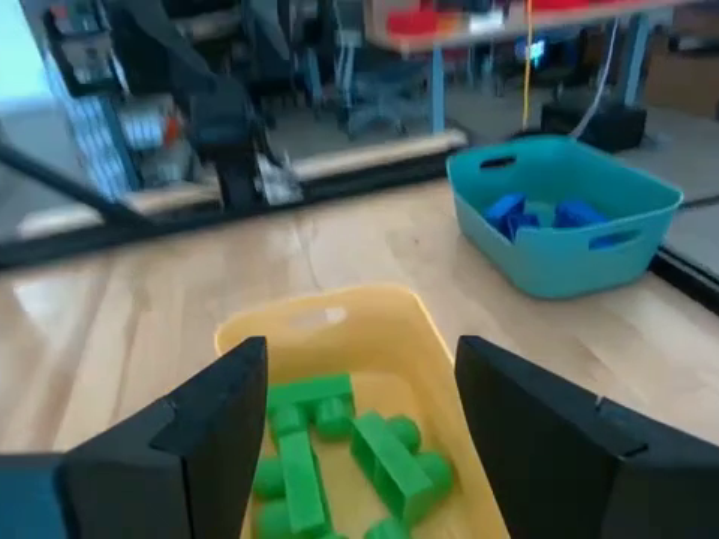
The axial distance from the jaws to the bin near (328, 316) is 0.22 metres.
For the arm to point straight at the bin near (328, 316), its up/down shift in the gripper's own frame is 0.10 metres down.
